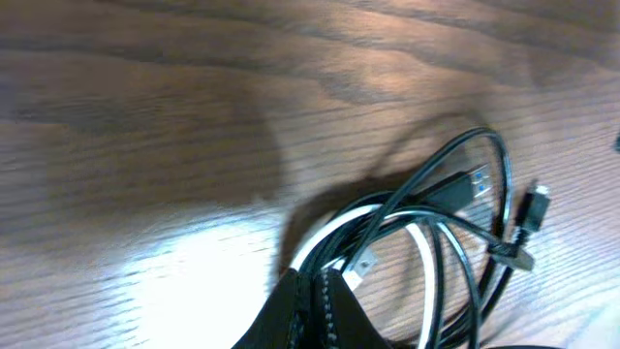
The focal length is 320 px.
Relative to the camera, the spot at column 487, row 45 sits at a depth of 5.8 in.
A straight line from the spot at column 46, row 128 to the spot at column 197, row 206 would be 1.9 in long.
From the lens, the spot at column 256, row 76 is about 4.2 in away.
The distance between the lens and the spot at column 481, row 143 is 6.2 in.
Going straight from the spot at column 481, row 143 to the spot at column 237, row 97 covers 4.8 in.
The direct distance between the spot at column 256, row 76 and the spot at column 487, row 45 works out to 4.4 in.
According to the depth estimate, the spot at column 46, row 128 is 3.5 in from the camera.
